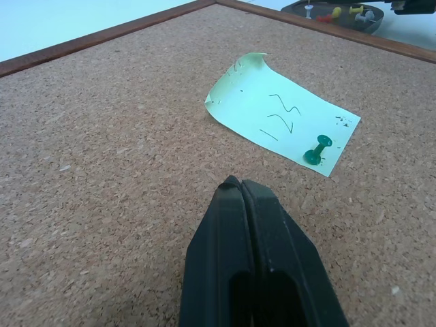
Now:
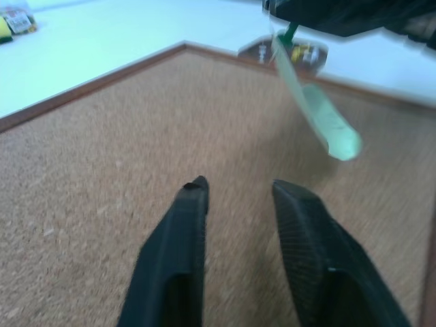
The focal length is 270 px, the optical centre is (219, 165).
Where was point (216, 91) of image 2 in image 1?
[248, 43]
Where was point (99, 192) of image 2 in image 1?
[120, 133]
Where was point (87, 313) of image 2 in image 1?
[103, 251]
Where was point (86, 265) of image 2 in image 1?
[104, 203]
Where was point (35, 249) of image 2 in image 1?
[50, 183]
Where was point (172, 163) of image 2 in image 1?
[198, 109]
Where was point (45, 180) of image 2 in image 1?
[63, 118]
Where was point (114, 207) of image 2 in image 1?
[135, 148]
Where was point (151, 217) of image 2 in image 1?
[175, 161]
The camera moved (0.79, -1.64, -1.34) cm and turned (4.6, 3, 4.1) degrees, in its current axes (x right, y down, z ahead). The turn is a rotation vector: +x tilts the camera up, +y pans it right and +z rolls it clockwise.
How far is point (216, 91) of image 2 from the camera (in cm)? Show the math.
Match in image 1: (248, 43)
Lens distortion: small
Corrected for the turn = (248, 43) rotated by (-4.6, -3, -4.1) degrees = (225, 67)
Disparity in y = 67 - 91 = -24 px
Pixels from centre = 67 - 165 = -98 px
Depth = (focal length × move down - pixels from centre × move ahead) / disparity = (270 × (-1.64) - (-98) × (-1.34)) / (-24) = (-442.8 - 131.32) / (-24) = -574.12 / (-24) = 23.9 cm
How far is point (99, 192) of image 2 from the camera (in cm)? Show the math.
Match in image 1: (120, 133)
Lens distortion: small
Corrected for the turn = (120, 133) rotated by (-4.6, -3, -4.1) degrees = (103, 162)
Disparity in y = 162 - 192 = -30 px
Pixels from centre = 162 - 165 = -3 px
Depth = (focal length × move down - pixels from centre × move ahead) / disparity = (270 × (-1.64) - (-3) × (-1.34)) / (-30) = (-442.8 - 4.02) / (-30) = -446.82 / (-30) = 14.9 cm
